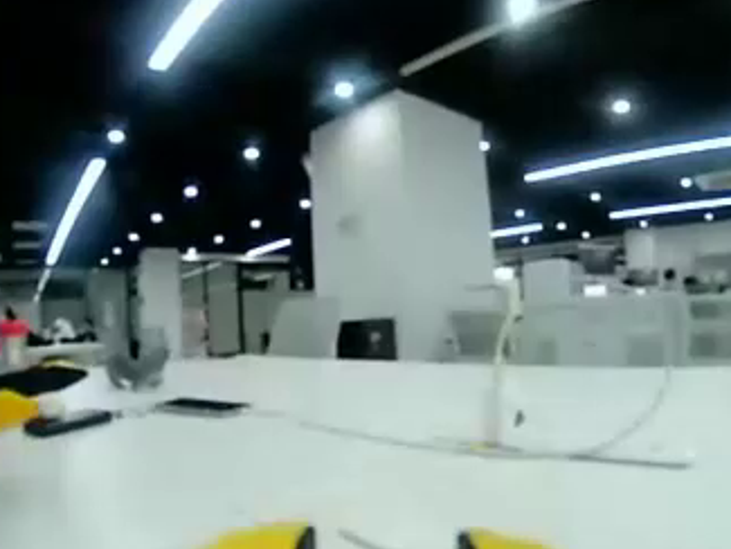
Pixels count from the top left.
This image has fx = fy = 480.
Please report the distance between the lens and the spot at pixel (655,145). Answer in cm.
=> Around 431 cm
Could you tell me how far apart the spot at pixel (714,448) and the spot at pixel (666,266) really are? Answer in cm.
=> Around 542 cm
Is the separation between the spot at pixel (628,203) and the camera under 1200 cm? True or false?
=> True
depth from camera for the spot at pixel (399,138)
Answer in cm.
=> Around 371 cm
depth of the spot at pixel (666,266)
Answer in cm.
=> Around 473 cm
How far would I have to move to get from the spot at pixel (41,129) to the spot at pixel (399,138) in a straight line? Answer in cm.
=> Around 311 cm
